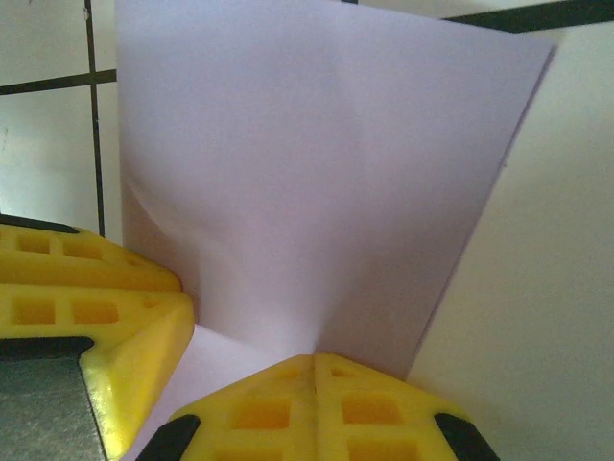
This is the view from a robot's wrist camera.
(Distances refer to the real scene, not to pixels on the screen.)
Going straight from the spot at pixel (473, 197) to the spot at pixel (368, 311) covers 3.3 cm.
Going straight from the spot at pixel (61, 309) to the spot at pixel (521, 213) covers 9.5 cm.
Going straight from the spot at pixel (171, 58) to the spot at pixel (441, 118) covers 8.0 cm.
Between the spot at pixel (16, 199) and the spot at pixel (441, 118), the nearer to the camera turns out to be the spot at pixel (441, 118).
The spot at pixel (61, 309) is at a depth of 8.3 cm.
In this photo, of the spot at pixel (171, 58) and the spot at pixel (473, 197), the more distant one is the spot at pixel (171, 58).
